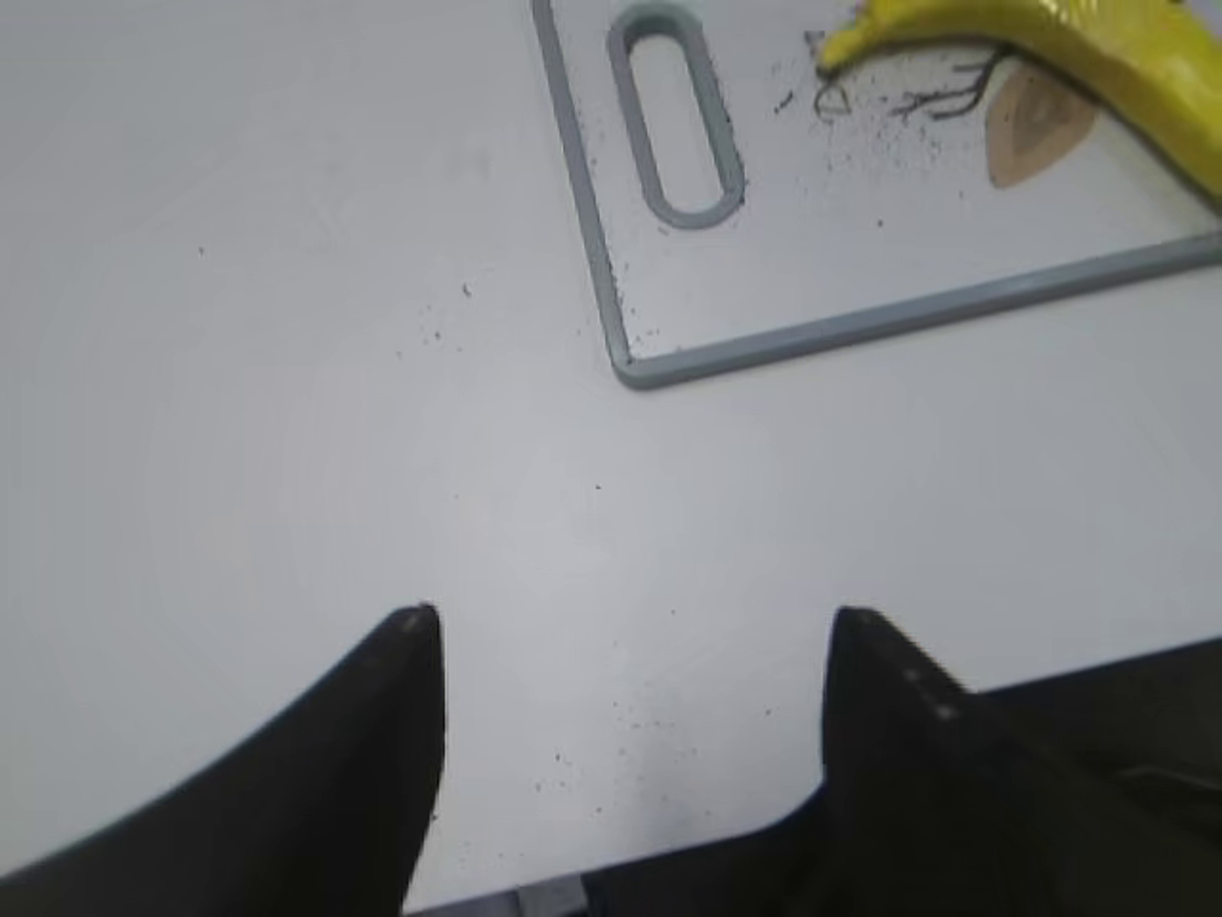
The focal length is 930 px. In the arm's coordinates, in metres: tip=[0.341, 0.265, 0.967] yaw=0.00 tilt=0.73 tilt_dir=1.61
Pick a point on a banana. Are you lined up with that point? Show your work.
Banana: at (1041, 42)
Spot straight below the gripper: (641, 754)
Offset right in the picture ~ 0.155 m
Offset up in the picture ~ 0.264 m
Picture right, in the arm's axes = (cos(yaw), sin(yaw)) = (cos(0.00), sin(0.00)) = (1.000, 0.000)
Picture up, in the arm's axes = (-sin(yaw), cos(yaw)) = (0.000, 1.000)
Move = offset right * picture right + offset up * picture up = 0.155 * (1.000, 0.000) + 0.264 * (0.000, 1.000) = (0.155, 0.264) m
Goal = tip + move = (0.341, 0.265) + (0.155, 0.264) = (0.496, 0.529) m
Distance to move = sqrt(0.155**2 + 0.264**2) = 0.306 m
Lined up (within 0.02 m)? 0.306 >= 0.02, so no
